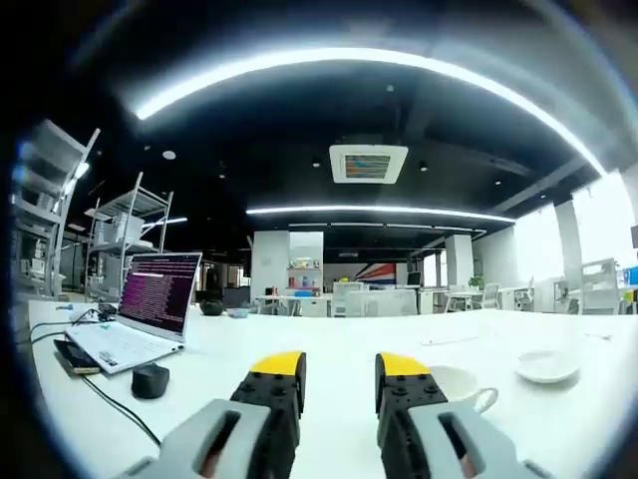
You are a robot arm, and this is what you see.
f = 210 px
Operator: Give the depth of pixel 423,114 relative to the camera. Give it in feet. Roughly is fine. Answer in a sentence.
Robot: Looking through the camera, pixel 423,114 is about 6 feet away.
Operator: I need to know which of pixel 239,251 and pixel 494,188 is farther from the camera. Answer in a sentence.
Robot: Between pixel 494,188 and pixel 239,251, the one that lies farther from the camera is pixel 239,251.
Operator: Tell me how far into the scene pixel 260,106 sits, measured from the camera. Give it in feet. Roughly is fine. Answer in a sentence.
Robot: The camera sees pixel 260,106 at a depth of 5 feet.
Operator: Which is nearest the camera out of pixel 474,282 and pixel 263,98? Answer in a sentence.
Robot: Of pixel 474,282 and pixel 263,98, the camera is closer to pixel 263,98.
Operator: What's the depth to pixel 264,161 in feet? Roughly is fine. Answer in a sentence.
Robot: From where the picture was taken, pixel 264,161 is about 8 feet away.
